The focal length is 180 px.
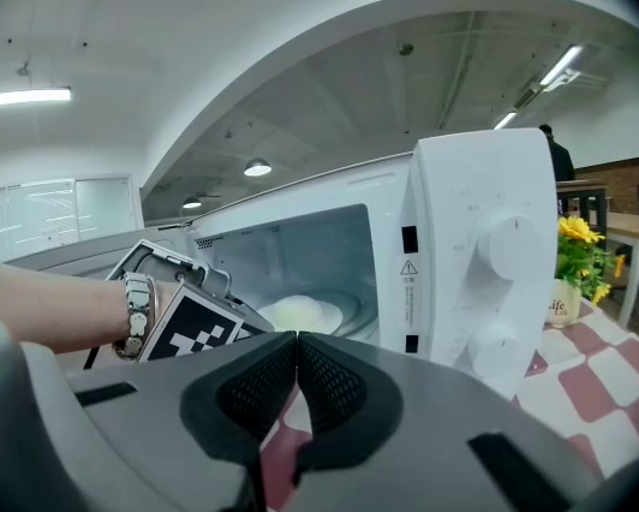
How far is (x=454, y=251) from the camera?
104 mm

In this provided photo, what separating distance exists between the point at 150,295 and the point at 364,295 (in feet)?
1.171

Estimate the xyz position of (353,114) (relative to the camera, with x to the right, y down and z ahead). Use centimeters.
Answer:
(75.3, -283.1, 306.7)

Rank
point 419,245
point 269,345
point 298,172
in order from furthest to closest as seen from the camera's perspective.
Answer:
point 298,172
point 419,245
point 269,345

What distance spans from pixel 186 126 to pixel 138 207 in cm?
176.1

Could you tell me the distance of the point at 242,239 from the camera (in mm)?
374

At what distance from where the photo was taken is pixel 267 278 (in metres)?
0.461

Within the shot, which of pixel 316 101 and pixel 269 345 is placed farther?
pixel 316 101

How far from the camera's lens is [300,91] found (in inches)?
88.84

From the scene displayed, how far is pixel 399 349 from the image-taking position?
17.1 cm

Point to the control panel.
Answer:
[478, 240]

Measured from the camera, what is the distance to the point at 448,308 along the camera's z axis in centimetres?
11.3

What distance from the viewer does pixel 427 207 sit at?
0.368 feet

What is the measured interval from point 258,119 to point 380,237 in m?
3.647

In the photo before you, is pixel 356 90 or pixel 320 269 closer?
pixel 320 269

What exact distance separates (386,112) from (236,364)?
4.424 m

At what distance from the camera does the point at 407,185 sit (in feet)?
0.439

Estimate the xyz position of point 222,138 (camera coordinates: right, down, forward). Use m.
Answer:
(-1.798, -2.227, 2.744)
